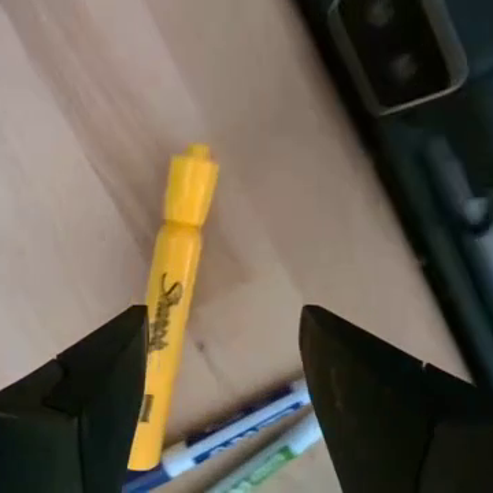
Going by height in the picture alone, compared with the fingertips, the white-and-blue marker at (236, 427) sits lower.
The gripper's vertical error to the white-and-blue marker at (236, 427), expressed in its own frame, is 2.8 inches down.
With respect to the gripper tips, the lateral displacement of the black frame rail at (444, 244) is 3.8 inches to the right.
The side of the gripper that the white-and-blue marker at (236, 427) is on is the right.
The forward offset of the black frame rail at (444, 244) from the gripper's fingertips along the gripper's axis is 3.0 inches.
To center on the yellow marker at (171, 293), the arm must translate left.
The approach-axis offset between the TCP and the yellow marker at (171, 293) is 2.0 inches.
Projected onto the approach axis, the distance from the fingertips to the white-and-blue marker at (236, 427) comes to 1.8 inches.
